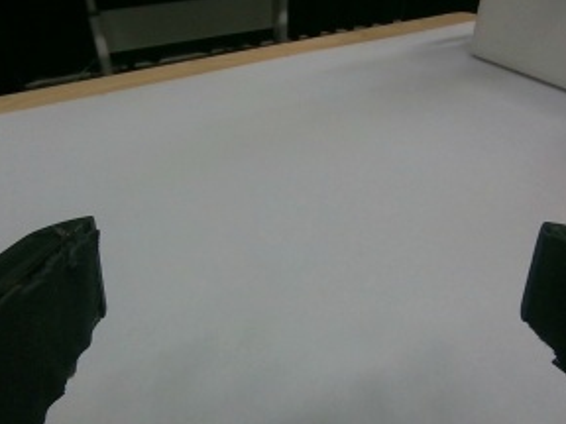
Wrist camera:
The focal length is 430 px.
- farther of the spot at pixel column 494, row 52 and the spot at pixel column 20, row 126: The spot at pixel column 494, row 52.
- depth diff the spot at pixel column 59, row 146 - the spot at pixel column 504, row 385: 145 mm.
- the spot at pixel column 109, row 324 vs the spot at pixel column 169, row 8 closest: The spot at pixel column 109, row 324.
